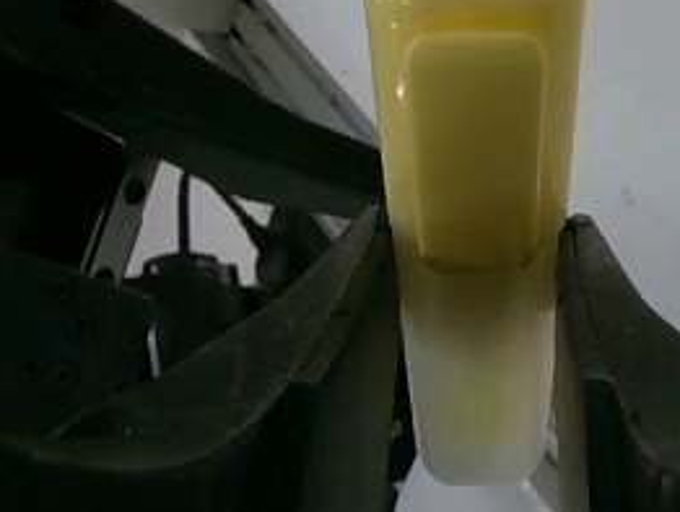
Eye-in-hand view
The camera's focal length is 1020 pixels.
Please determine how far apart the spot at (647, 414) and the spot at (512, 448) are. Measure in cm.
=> roughly 10 cm
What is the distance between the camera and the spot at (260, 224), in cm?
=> roughly 70 cm
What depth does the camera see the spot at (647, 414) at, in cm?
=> roughly 8 cm
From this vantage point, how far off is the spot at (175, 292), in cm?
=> roughly 56 cm
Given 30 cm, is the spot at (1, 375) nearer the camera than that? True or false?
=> true
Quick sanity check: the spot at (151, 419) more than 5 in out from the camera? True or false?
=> false
